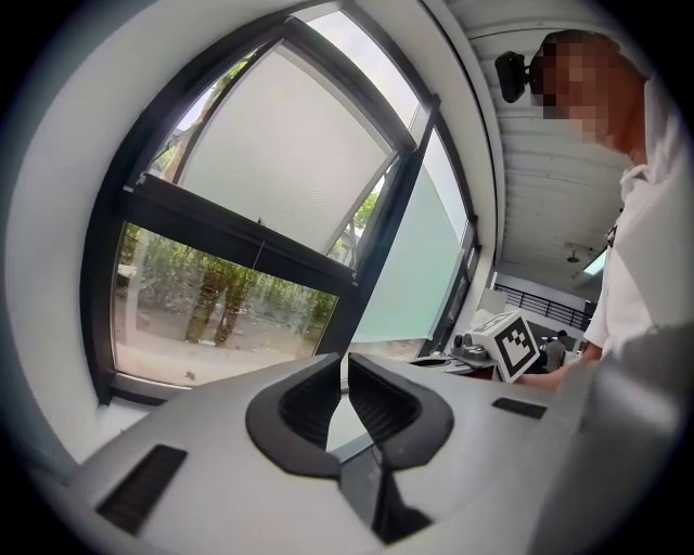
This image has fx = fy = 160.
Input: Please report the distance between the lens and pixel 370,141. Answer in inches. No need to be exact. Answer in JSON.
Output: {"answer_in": 28}
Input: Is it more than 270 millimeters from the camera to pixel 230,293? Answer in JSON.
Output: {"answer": true}
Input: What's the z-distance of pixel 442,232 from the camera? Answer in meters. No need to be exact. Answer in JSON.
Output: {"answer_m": 1.37}
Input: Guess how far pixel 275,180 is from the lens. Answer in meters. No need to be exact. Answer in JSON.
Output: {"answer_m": 0.63}
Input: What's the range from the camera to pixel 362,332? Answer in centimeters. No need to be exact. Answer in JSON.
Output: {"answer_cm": 99}
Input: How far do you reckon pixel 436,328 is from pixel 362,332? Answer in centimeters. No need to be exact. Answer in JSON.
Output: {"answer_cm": 138}
